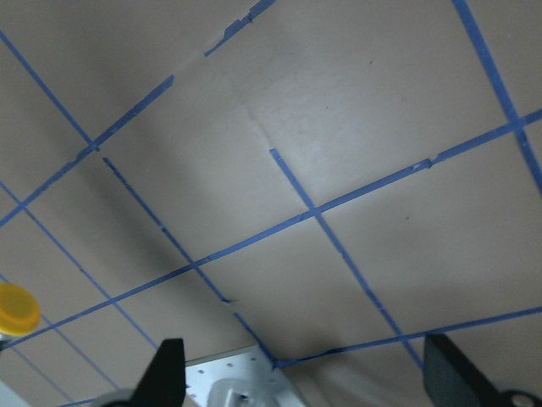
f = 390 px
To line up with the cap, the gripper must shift left.
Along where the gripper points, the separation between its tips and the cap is 177 millimetres.
